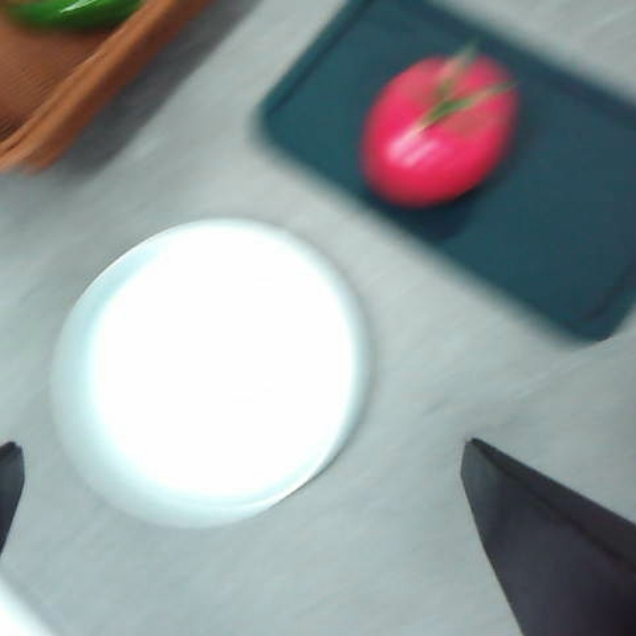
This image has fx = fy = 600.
Vertical direction in the photo, the tomato near column 439, row 126 to the dark tray near column 559, row 228: down.
The tomato near column 439, row 126 is out of line with the gripper, and to fix that it must be moved in the image to the left.
If the robot picked up the dark tray near column 559, row 228, it would carry it to the tomato near column 439, row 126 by moving it to the left in the frame.
